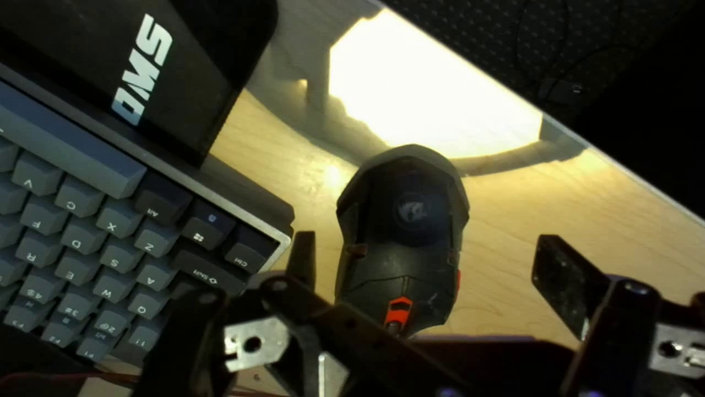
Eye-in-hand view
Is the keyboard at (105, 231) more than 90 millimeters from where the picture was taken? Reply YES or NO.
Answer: YES
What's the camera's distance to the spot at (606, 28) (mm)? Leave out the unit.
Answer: 867
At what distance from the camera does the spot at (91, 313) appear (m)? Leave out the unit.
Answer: 0.225
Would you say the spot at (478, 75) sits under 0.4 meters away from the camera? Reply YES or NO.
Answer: YES
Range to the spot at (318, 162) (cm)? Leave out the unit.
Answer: 21.2
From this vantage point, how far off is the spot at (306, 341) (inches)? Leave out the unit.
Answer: 3.7
